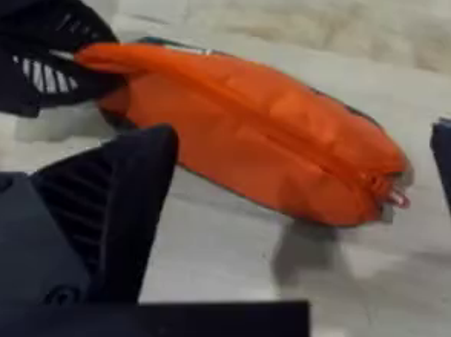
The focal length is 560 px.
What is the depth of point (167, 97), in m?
0.354
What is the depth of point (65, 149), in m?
0.434
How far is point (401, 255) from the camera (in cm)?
38.2
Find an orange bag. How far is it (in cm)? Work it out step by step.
Position in the image: (275, 141)
Endpoints: (86, 48), (392, 197)
Size in pixels = sqrt((392 - 86)^2 + (197 - 48)^2) = 340 px
Real size: about 21.0 cm
Distance = focal length * real size / size in pixels = 560 * 21.0 / 340 = 34.6 cm
